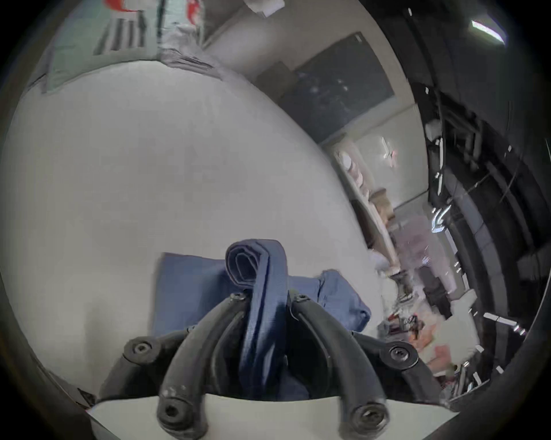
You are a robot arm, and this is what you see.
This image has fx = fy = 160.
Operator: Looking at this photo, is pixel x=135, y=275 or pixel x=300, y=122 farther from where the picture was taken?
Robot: pixel x=300, y=122
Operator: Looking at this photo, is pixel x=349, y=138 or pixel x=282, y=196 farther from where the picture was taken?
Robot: pixel x=349, y=138
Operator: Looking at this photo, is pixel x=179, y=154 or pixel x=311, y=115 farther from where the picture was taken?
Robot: pixel x=311, y=115
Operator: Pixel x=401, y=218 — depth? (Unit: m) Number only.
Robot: 5.51
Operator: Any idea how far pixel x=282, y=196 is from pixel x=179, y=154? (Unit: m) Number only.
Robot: 0.27
